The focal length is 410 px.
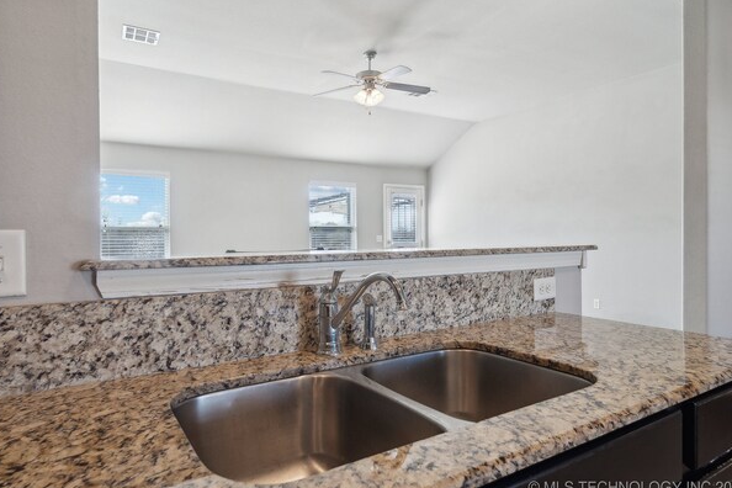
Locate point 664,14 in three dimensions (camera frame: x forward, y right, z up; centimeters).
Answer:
(325, 233, 180)

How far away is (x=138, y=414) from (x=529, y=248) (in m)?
1.25

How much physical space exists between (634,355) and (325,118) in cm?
523

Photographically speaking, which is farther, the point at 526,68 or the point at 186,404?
the point at 526,68

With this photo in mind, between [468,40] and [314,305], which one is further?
[468,40]

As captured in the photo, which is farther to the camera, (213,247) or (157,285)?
(213,247)

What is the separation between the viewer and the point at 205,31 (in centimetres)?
330

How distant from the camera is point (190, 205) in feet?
18.6

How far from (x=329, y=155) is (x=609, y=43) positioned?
158 inches

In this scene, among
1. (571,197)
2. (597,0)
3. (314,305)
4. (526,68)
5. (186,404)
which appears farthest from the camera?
(571,197)

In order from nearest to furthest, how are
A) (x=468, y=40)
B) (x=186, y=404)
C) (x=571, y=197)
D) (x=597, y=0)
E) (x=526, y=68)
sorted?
1. (x=186, y=404)
2. (x=597, y=0)
3. (x=468, y=40)
4. (x=526, y=68)
5. (x=571, y=197)

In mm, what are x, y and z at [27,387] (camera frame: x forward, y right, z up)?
(763, -636, -270)

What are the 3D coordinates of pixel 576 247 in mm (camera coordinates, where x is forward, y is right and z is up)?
(1633, 824, -12)

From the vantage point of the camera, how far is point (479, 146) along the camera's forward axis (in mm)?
6520

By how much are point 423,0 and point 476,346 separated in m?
2.68

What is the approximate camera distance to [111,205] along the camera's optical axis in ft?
16.8

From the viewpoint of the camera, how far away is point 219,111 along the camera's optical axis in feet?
16.5

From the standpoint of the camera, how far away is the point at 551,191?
5405 millimetres

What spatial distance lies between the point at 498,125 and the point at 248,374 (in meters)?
6.12

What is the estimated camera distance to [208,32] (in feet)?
10.9

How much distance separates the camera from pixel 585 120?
4976 mm

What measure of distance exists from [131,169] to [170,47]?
227 cm

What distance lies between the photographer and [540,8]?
3033 millimetres
